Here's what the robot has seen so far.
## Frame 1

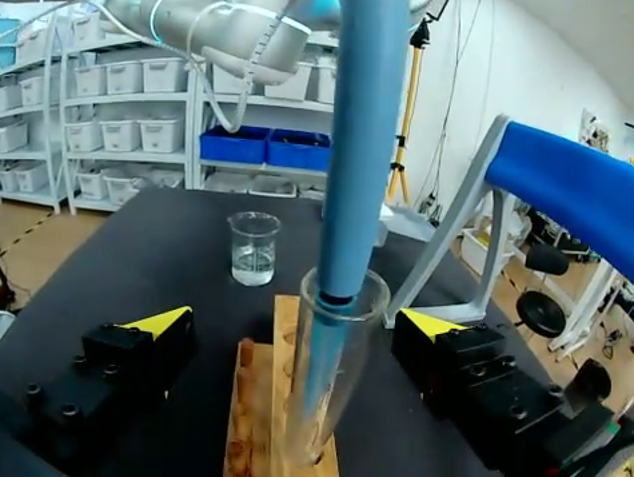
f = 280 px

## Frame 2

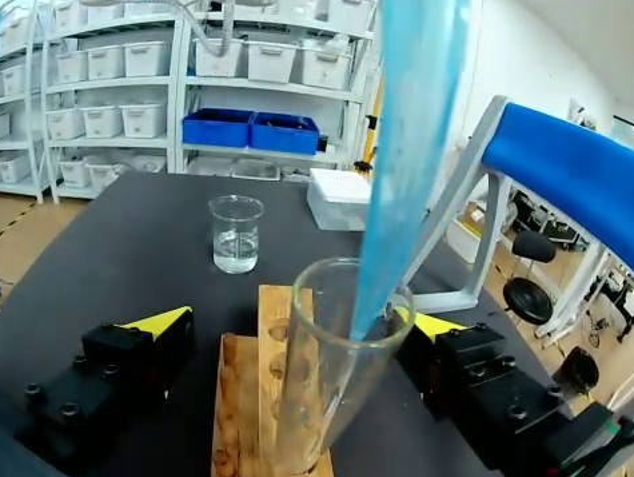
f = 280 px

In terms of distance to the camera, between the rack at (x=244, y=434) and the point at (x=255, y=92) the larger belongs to the point at (x=255, y=92).
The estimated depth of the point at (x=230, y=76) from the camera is 138.9cm.
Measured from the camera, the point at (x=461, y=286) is 40.1cm away.
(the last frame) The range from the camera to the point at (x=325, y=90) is 149.3cm.
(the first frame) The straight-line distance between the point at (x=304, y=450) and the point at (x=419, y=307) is 28.8cm.
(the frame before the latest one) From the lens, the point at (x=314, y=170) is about 171.2cm away.
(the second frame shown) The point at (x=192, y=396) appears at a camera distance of 19.8cm.
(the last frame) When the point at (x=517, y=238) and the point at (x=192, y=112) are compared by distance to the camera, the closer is the point at (x=517, y=238).
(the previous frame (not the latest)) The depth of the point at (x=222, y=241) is 45.2cm.
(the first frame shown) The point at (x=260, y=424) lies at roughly 19.0cm from the camera.
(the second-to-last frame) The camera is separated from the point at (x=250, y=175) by 203.6cm.
